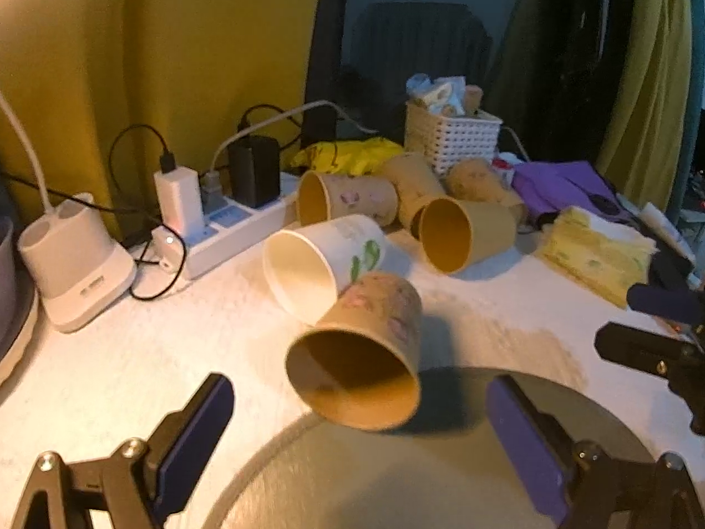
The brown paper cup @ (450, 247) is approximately 6.1 cm in width.
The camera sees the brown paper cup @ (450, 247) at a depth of 31.2 cm.
